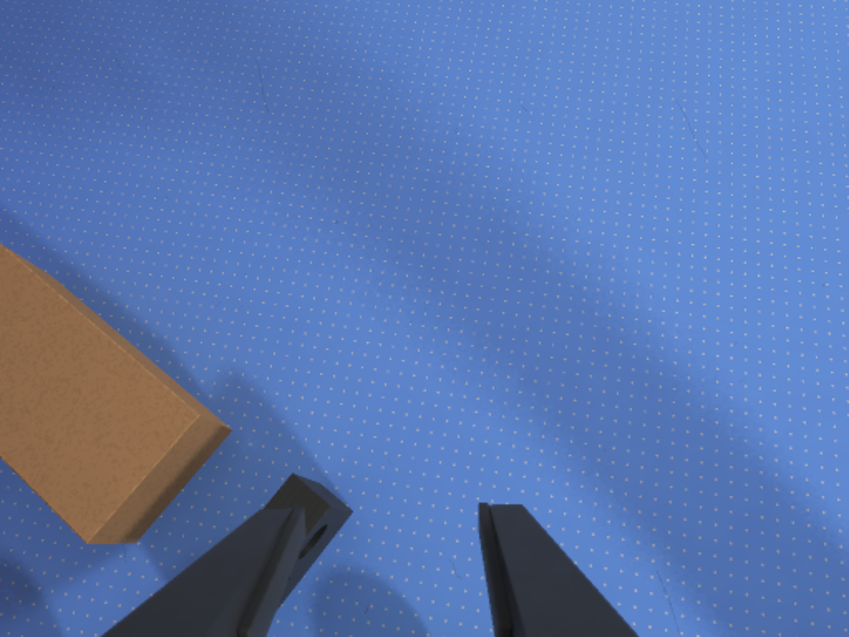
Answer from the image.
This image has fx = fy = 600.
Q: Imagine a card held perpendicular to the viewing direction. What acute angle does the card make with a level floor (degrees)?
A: 20 deg
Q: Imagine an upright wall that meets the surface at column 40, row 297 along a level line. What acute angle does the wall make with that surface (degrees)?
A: 90 deg
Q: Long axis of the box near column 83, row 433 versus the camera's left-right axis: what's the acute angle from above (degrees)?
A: 38 deg
